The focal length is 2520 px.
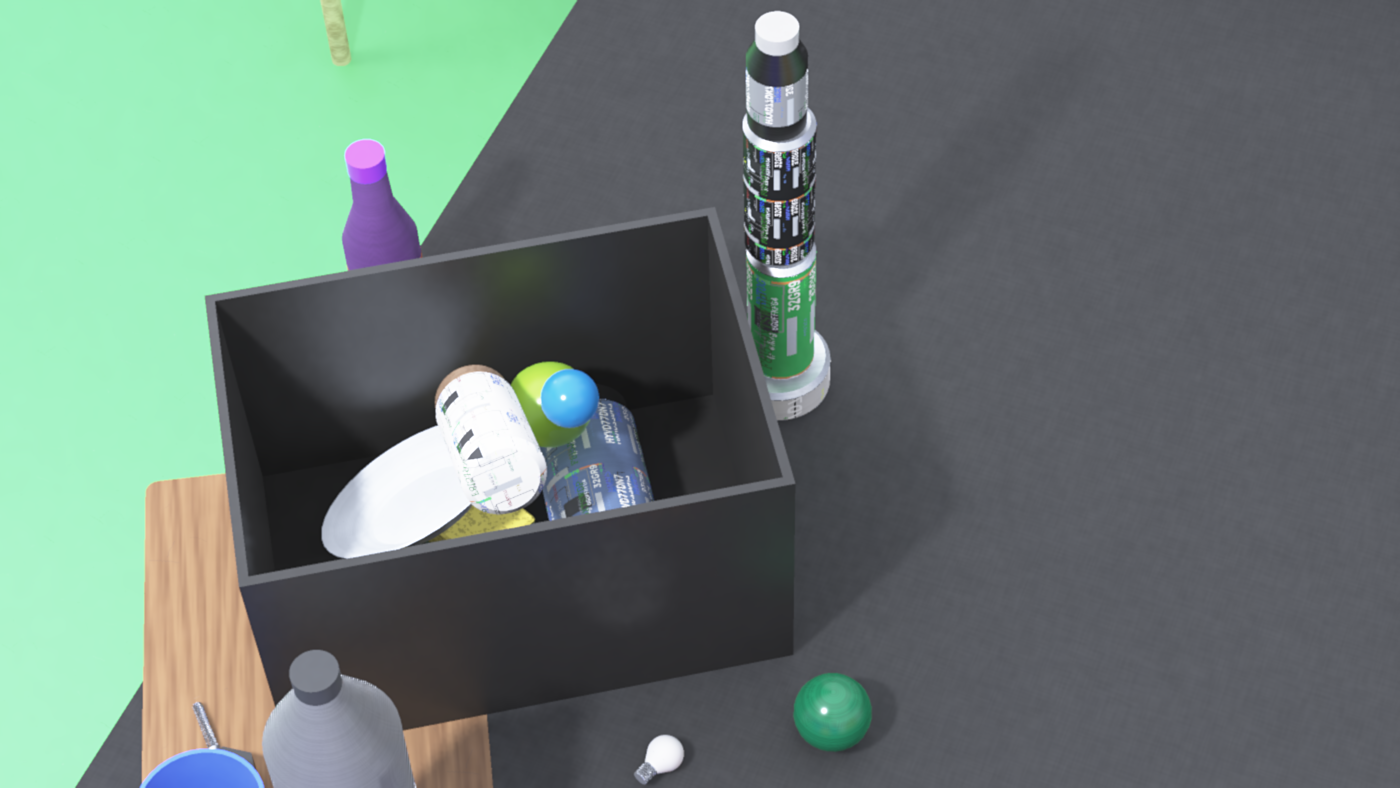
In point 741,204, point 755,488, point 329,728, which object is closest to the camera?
point 329,728

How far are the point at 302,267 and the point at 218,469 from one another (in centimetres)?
34.3

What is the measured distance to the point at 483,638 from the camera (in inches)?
70.32

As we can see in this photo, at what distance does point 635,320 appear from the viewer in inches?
76.67

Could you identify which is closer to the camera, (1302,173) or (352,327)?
(352,327)

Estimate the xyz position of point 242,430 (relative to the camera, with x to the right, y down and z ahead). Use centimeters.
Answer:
(-34.0, 2.7, 187.3)

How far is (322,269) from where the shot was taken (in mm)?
3392

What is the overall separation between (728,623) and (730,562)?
0.079 metres

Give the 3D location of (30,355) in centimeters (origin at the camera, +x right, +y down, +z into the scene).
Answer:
(-87.9, -5.1, 331.2)

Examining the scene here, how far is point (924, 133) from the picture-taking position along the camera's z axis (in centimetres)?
221.9

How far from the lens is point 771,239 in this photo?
1.877m

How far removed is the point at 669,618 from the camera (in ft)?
5.960

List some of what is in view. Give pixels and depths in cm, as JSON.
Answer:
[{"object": "bulb", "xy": [660, 758], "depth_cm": 181.5}, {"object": "ball", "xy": [832, 712], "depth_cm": 180.0}]

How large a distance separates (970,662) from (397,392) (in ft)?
1.595

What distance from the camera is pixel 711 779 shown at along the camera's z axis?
1.829 m

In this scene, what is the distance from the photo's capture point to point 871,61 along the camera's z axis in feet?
7.464

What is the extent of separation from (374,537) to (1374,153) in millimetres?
936

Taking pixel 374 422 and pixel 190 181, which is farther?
pixel 190 181
